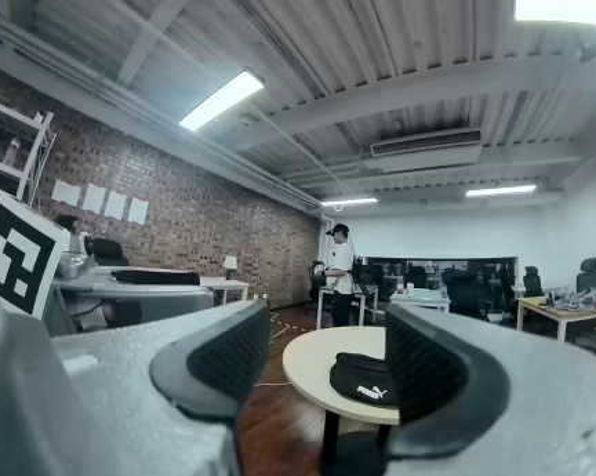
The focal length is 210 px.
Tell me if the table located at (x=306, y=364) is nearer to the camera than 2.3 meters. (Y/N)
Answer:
Y.
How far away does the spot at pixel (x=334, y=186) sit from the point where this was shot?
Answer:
About 4.77 meters.
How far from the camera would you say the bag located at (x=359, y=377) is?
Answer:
About 0.69 meters.
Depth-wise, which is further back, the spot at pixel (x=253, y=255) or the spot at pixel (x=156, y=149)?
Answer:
The spot at pixel (x=253, y=255).
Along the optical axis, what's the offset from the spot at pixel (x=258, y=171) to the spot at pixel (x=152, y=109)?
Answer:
About -1.52 meters.
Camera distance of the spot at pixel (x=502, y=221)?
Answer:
About 3.18 meters.
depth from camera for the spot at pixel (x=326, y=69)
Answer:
About 1.60 meters.
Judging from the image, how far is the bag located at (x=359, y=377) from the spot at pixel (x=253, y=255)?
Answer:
About 3.44 meters.
